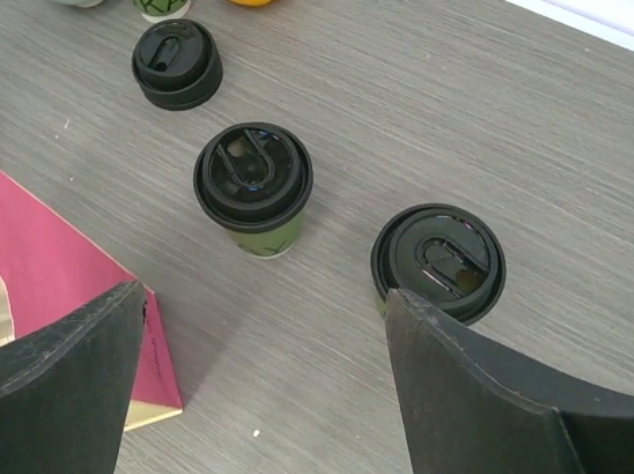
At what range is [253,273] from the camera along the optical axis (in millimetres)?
477

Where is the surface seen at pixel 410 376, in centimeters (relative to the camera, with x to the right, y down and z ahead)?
(2.2, 3.3, 12.6)

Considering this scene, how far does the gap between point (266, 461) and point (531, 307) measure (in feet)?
0.841

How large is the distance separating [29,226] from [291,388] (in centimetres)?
27.0

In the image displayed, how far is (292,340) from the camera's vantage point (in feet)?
1.494

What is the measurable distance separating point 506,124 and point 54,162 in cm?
45.2

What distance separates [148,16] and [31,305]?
1.495 ft

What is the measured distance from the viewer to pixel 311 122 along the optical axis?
0.533 m

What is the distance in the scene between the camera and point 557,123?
0.529m

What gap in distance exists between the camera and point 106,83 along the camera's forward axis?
0.554 m

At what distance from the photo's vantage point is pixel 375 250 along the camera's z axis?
369 millimetres

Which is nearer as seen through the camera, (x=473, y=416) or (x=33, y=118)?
(x=473, y=416)

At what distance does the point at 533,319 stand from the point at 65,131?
48.5cm

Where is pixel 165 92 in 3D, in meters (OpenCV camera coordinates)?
(-0.151, -0.144, 0.515)

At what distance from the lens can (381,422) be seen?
0.432m

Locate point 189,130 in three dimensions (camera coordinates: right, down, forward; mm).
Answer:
(-130, -109, 532)

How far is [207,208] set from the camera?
0.381m

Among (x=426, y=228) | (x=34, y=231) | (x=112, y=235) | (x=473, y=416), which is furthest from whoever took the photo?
(x=112, y=235)

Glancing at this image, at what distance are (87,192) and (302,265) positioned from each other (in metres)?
0.227

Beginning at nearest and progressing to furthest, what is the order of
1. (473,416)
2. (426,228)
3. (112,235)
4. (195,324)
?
(473,416) < (426,228) < (195,324) < (112,235)

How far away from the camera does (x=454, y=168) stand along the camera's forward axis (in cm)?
51.3

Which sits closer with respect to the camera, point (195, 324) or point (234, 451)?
point (234, 451)

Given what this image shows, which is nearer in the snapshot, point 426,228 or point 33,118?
point 426,228
